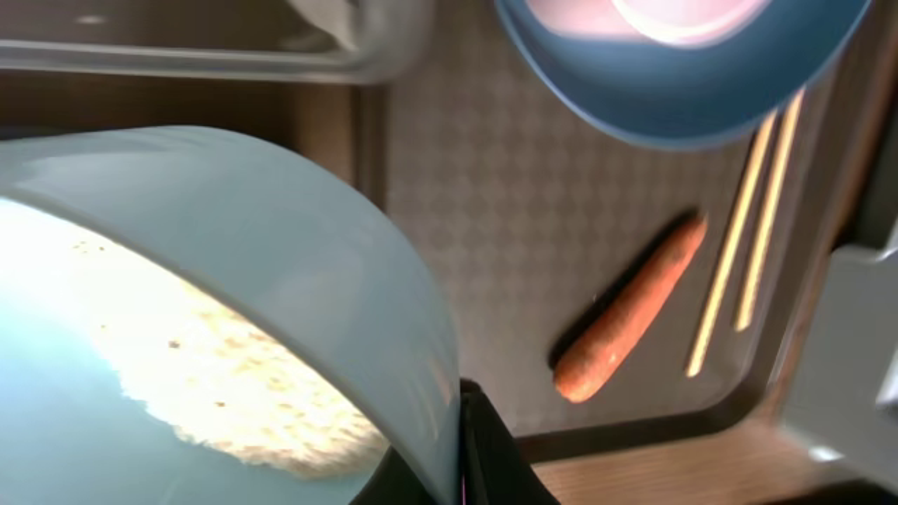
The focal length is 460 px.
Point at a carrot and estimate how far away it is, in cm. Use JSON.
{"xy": [587, 365], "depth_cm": 26.3}
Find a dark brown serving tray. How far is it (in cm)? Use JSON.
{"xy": [528, 202], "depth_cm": 24.8}
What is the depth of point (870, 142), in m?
0.299
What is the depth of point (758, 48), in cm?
22.5
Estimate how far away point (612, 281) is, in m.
0.280
